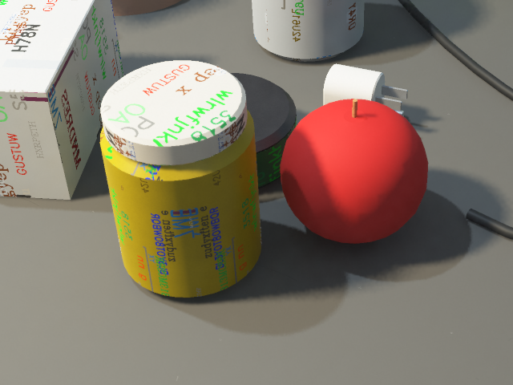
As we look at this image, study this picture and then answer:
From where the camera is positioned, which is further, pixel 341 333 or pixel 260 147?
pixel 260 147

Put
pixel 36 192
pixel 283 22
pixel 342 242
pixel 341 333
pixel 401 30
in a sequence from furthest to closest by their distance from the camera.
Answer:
pixel 401 30
pixel 283 22
pixel 36 192
pixel 342 242
pixel 341 333

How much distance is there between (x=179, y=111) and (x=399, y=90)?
0.622ft

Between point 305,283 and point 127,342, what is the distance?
0.099 meters

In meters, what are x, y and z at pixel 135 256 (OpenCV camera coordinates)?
(-0.062, 0.033, 0.504)

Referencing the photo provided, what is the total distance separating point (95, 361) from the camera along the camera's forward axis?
488 millimetres

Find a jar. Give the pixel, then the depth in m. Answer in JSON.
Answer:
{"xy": [182, 177], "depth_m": 0.459}

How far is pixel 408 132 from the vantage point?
512 millimetres

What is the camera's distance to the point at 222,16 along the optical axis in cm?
73.7

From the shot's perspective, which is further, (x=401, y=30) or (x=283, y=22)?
(x=401, y=30)

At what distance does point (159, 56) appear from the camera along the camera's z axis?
699mm

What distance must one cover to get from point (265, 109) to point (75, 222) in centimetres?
13.0

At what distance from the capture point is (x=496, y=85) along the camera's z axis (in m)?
0.643

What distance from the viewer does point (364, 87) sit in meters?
0.597

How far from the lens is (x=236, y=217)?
49.0 centimetres

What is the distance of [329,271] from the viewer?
528 mm

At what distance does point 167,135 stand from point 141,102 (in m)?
0.031

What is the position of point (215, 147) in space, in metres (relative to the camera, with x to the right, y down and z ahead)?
(-0.019, -0.021, 0.458)
